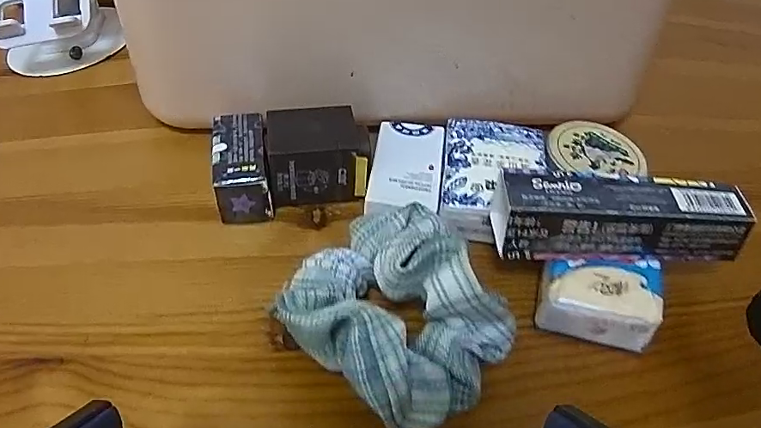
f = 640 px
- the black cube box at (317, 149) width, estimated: 43 mm.
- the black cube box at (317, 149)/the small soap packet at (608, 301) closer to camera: The small soap packet.
